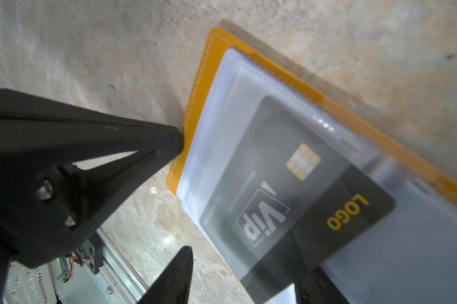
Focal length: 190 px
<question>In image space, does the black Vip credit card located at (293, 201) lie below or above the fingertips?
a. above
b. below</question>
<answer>a.</answer>
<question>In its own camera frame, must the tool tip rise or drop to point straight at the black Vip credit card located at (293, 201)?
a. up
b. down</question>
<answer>a.</answer>
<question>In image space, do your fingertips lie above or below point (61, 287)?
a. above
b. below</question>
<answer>a.</answer>
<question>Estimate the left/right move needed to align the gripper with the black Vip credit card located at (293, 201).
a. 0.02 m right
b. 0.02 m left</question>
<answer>a.</answer>
